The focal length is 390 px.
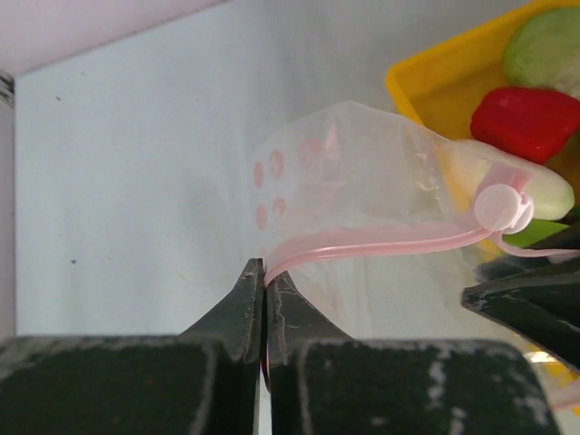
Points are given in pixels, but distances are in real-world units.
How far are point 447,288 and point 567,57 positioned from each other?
250mm

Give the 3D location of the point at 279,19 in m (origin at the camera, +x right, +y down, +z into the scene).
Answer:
(-0.015, -0.278, 0.546)

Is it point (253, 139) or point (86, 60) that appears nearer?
point (253, 139)

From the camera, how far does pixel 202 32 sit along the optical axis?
56.4cm

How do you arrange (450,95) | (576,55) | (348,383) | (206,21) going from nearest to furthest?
(348,383) < (576,55) < (450,95) < (206,21)

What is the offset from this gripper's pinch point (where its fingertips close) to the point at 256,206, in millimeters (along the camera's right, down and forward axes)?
(-32, -33, 327)

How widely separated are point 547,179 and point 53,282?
0.58 meters

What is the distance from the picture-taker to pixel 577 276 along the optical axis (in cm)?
18.0

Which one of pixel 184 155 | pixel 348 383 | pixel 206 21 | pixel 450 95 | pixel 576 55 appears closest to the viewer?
pixel 348 383

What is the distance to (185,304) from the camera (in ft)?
1.50

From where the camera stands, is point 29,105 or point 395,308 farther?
point 29,105

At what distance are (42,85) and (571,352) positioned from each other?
0.71m

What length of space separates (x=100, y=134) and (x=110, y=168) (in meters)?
0.06

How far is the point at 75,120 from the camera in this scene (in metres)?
0.56

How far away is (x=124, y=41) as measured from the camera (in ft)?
1.92

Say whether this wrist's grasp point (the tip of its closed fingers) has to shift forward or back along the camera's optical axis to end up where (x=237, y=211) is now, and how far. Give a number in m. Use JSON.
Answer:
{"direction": "forward", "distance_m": 0.330}

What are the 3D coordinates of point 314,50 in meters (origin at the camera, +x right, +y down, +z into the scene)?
(0.032, -0.224, 0.522)

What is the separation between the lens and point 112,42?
1.938 feet

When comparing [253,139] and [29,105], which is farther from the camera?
[29,105]

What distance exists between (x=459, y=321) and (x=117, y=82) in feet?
1.81

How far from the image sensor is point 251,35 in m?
0.55

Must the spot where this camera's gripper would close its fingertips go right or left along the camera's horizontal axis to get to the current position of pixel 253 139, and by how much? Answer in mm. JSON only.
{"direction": "left", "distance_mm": 39}

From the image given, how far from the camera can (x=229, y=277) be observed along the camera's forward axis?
0.46 m

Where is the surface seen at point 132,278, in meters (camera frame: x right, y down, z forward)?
(-0.197, 0.076, 0.478)

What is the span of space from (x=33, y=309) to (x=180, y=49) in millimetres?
412

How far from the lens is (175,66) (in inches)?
21.86

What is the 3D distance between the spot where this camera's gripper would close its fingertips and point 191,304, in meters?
0.34
